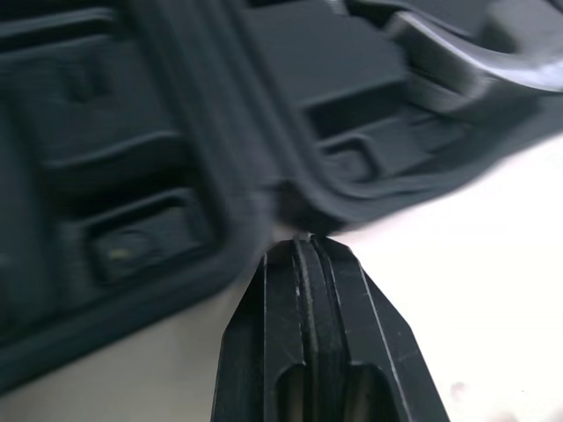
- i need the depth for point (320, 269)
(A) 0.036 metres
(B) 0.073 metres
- B
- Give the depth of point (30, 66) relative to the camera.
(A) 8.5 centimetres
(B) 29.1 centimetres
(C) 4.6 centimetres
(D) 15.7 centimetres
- A
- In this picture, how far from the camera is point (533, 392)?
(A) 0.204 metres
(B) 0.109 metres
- B
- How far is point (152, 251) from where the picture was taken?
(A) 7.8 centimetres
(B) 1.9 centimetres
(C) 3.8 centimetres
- A
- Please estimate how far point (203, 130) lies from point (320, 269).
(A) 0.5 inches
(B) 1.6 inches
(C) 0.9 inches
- B
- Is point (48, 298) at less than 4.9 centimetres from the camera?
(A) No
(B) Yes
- A
